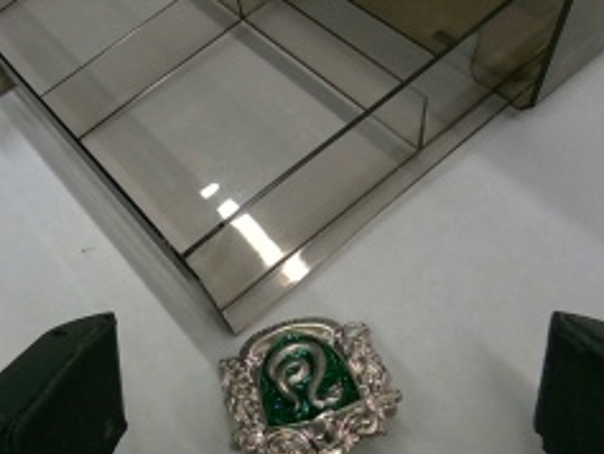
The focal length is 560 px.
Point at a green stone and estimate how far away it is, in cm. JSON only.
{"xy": [299, 396], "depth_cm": 10.7}
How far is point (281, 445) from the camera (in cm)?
10.2
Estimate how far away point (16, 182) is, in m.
0.15
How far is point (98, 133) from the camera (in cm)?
15.8
